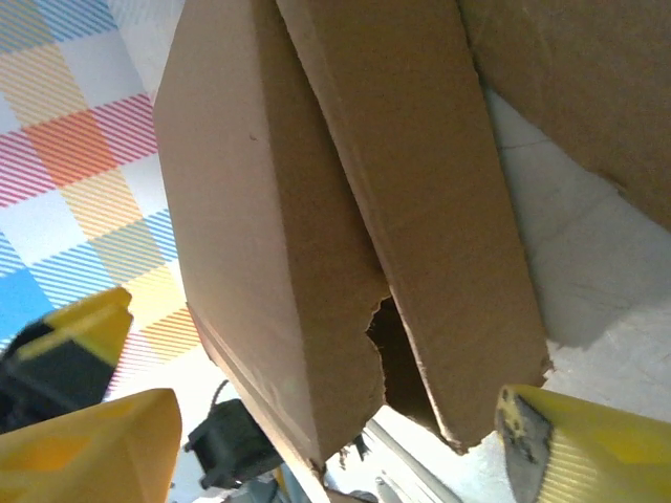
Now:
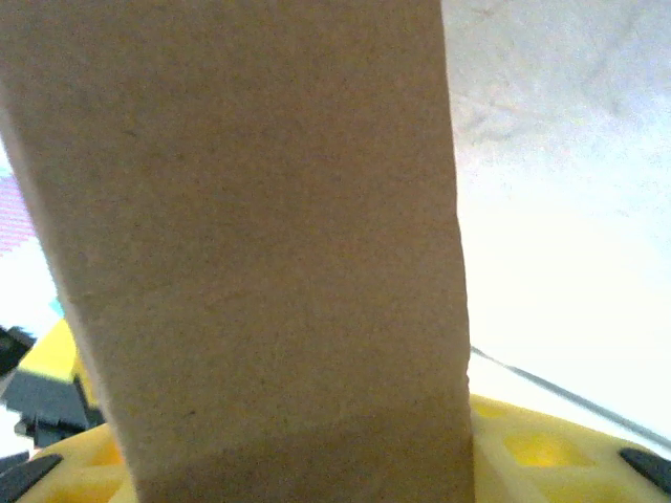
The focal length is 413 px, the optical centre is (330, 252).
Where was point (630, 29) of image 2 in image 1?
[565, 234]
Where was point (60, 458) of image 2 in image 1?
moved
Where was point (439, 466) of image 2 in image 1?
on the gripper
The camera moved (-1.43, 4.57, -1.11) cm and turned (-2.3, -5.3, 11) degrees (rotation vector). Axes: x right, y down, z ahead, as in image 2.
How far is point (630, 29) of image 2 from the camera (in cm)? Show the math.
In image 1: (565, 234)
Lens distortion: small
Without the rotation = (565, 234) rotated by (2.3, 5.3, -11) degrees = (610, 165)
Disparity in y = 165 - 29 = 136 px
Pixels from centre = 165 - 252 = -87 px
Depth = (focal length * move down - pixels from centre * move ahead) / disparity = (413 * 4.57 - (-87) * (-1.11)) / 136 = (1887.41 - 96.57) / 136 = 1790.84 / 136 = 13.2 cm
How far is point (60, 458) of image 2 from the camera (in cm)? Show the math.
In image 1: it moved, so can't triangulate
Depth by eye ~ 6.3 cm
